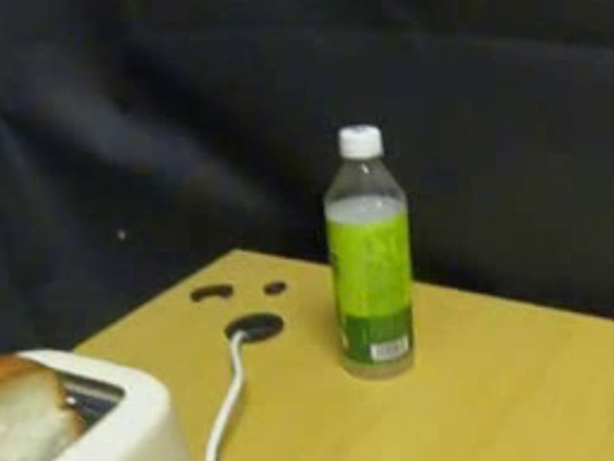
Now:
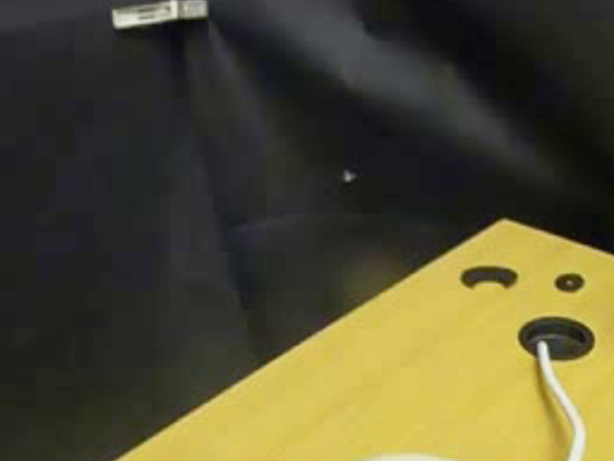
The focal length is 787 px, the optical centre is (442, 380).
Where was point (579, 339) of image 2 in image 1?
[271, 327]
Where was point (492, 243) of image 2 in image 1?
[221, 268]
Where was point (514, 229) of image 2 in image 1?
[241, 255]
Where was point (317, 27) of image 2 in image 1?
[76, 109]
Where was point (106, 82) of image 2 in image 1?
out of view
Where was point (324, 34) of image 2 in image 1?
[82, 114]
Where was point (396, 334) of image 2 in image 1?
[128, 346]
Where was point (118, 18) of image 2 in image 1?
out of view
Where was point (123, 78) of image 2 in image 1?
out of view
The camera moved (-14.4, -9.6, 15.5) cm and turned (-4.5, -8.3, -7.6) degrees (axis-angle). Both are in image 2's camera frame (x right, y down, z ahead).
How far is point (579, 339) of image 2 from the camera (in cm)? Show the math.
Same point in image 1: (271, 327)
Lens distortion: too large to triangulate
Estimated depth ≈ 59.1 cm
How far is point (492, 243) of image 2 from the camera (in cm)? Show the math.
Same point in image 1: (221, 268)
Lens distortion: too large to triangulate
Estimated depth ≈ 74.0 cm
